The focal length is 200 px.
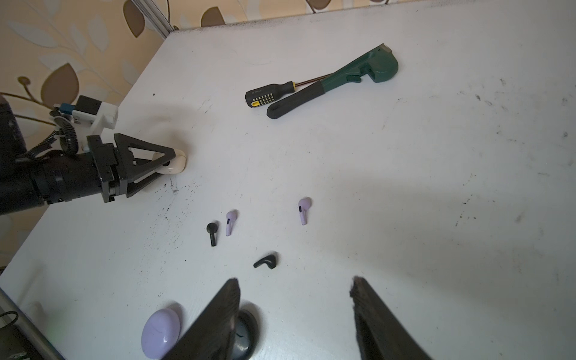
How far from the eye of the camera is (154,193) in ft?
1.235

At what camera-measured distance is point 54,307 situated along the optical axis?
1.110 feet

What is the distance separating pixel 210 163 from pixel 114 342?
0.896ft

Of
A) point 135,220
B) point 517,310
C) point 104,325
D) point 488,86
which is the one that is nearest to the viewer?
point 517,310

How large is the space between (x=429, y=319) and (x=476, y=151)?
0.624ft

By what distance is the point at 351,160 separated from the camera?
29.1 centimetres

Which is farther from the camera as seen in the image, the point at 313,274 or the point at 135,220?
the point at 135,220

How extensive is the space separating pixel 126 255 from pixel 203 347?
38.0cm

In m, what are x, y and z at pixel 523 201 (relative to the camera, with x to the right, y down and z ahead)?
(0.244, 0.027, 0.216)

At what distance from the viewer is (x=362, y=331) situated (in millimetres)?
70

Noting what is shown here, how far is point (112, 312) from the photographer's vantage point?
0.998ft

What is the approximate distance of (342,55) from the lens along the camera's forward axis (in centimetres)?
38.1

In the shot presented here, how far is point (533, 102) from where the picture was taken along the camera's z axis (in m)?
0.252

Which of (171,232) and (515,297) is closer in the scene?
(515,297)

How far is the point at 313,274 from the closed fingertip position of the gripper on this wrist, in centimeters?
16.6

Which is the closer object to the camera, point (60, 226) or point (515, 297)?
point (515, 297)

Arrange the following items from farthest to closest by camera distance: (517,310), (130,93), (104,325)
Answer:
(130,93), (104,325), (517,310)

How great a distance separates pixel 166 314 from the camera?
0.854ft

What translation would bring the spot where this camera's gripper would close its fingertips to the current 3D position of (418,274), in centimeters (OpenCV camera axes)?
(13.2, 5.0, 12.3)

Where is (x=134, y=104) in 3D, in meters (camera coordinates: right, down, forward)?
(-0.420, -0.171, 0.525)

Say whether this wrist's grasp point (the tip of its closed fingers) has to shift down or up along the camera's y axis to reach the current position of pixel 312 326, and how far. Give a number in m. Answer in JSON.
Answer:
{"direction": "down", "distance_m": 0.109}

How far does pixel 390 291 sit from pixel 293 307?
11.0 centimetres

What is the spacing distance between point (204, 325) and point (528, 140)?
0.359m

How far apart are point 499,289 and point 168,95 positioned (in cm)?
65.5

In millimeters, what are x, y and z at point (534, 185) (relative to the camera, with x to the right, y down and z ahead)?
(259, 11, 218)

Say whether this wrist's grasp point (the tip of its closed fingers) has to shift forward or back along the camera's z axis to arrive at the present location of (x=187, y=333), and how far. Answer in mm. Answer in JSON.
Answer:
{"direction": "back", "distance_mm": 28}

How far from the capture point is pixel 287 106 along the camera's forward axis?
13.83 inches
